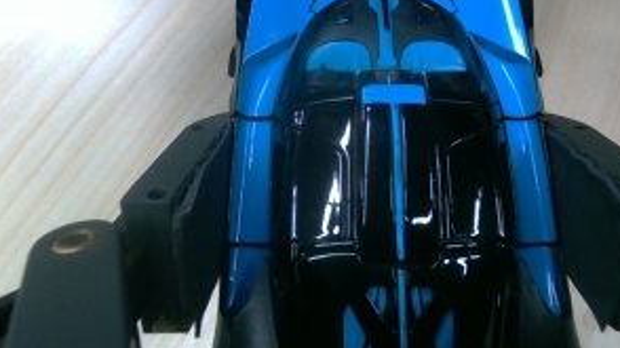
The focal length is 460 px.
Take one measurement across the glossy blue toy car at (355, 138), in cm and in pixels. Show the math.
Real span ≈ 5.5 cm
Endpoints: (235, 138), (543, 138)
Span in the image = 543 - 235 = 308 px
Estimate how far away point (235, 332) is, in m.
0.069
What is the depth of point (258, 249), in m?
0.073
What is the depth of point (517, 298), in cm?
7.1
